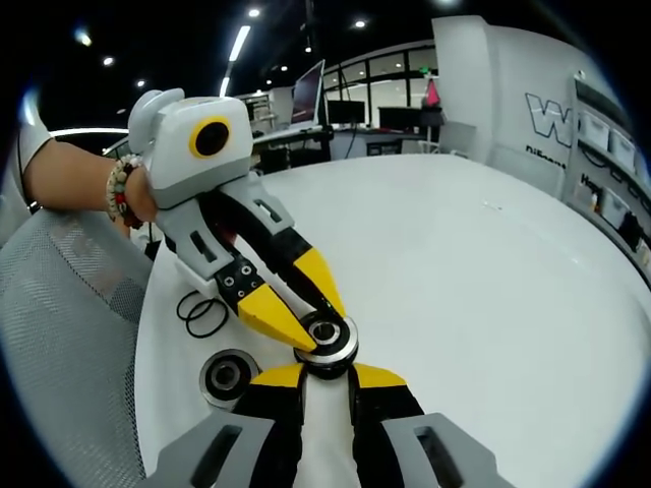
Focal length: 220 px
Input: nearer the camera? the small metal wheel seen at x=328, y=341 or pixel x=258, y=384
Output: pixel x=258, y=384
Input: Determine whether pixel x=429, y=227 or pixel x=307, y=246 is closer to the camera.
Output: pixel x=307, y=246
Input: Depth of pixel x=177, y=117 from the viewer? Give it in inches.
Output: 2.9 inches
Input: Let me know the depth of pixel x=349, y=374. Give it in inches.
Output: 4.1 inches
